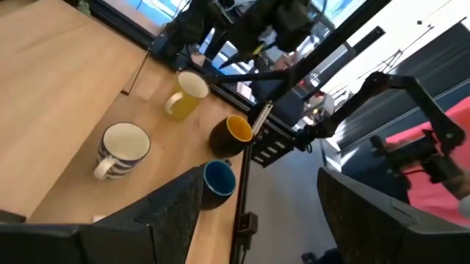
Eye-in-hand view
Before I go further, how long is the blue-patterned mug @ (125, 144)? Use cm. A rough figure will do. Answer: Taking its longest dimension, the blue-patterned mug @ (125, 144) measures about 12 centimetres.
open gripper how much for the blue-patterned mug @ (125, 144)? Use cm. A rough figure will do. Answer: The span of the blue-patterned mug @ (125, 144) from edge to edge is 8 centimetres.
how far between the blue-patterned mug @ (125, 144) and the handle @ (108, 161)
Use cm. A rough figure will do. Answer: The 3D distance between the blue-patterned mug @ (125, 144) and the handle @ (108, 161) comes to 4 centimetres.
